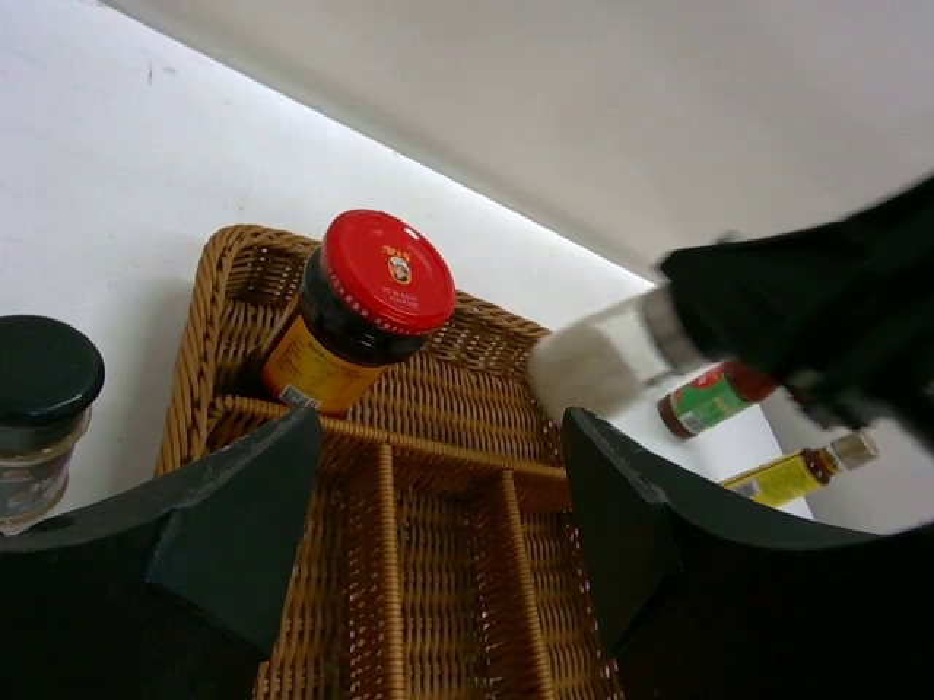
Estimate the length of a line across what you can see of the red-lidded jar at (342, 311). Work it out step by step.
Actual size ≈ 5.7 cm
Edges: (301, 284), (409, 355)
Size in the image = √((409 − 301)² + (355 − 284)²) = 129 px
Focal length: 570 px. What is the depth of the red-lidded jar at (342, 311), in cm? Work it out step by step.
Distance = focal length × actual size ÷ size in the image = 570 × 5.7 ÷ 129 = 25.2 cm
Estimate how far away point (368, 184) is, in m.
0.524
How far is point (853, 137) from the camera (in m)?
0.667
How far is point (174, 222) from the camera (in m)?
0.374
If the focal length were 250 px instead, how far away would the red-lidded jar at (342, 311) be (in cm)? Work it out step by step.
Distance = focal length × actual size ÷ size in the image = 250 × 5.7 ÷ 129 = 11.0 cm
